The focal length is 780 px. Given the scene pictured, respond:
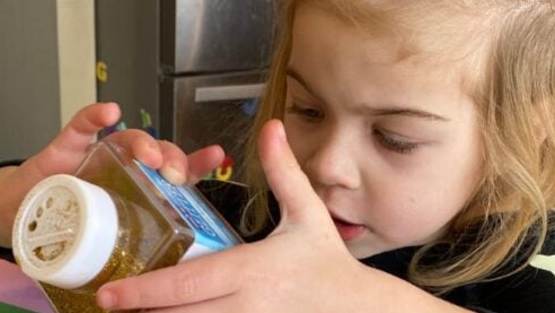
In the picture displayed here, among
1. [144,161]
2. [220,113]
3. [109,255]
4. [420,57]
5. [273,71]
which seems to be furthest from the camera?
[220,113]

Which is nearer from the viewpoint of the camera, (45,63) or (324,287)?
(324,287)

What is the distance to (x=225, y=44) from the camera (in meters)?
2.05

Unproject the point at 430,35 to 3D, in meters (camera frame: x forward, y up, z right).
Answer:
(0.57, 0.08, 0.11)

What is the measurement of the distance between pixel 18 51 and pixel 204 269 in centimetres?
216

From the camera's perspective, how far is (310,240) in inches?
15.7

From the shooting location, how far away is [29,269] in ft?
1.21

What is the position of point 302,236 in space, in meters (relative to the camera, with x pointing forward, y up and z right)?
(0.40, -0.04, 0.01)

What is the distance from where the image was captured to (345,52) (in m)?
0.56

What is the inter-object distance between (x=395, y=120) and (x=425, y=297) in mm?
138

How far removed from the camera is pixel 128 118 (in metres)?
2.18

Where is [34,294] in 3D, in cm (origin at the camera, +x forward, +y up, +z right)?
(66, -12, -21)

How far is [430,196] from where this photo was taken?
1.95 feet

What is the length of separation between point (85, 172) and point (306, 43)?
20cm

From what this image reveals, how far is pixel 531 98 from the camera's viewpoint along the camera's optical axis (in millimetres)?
625

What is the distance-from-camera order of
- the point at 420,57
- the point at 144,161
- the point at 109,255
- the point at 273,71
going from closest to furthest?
the point at 109,255 < the point at 144,161 < the point at 420,57 < the point at 273,71

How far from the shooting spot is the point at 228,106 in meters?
2.13

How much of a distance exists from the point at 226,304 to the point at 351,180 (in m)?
0.22

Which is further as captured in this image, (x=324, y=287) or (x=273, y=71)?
(x=273, y=71)

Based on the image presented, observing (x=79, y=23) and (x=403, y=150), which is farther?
(x=79, y=23)

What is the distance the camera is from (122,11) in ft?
7.05

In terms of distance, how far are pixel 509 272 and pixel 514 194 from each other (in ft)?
0.21

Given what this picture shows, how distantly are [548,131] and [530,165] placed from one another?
0.13 ft
